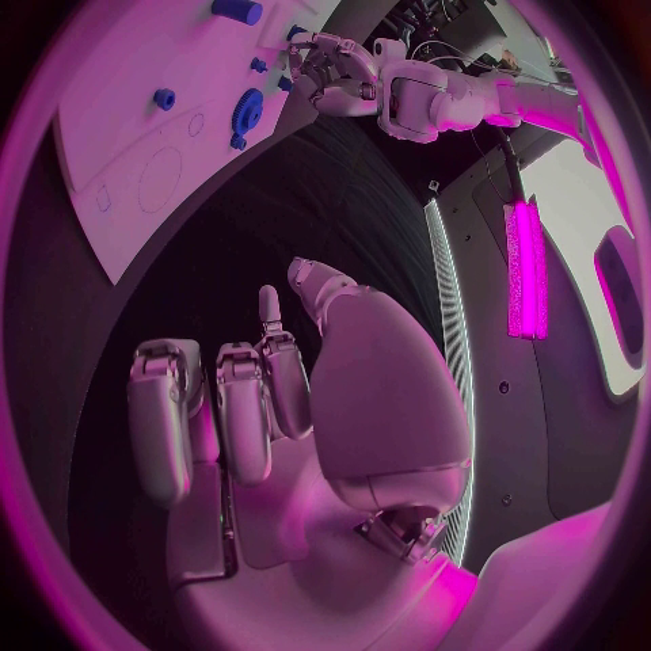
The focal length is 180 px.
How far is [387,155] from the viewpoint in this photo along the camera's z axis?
2174 mm

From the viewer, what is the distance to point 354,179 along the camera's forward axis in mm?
1346

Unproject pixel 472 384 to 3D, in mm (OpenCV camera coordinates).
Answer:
(1250, 392, 1165)

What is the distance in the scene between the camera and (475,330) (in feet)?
4.288

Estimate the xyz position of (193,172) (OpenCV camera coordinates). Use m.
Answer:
(-0.170, -0.164, 0.179)

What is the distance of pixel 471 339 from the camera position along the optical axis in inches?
51.70

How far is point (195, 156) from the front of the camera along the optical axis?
0.536ft

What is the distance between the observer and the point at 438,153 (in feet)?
6.534

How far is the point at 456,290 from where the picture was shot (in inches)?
64.06

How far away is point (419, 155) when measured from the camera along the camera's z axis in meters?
2.090

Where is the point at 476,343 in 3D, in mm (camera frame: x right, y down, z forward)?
(1370, 133, 1256)

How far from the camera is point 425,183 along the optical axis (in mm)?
2406
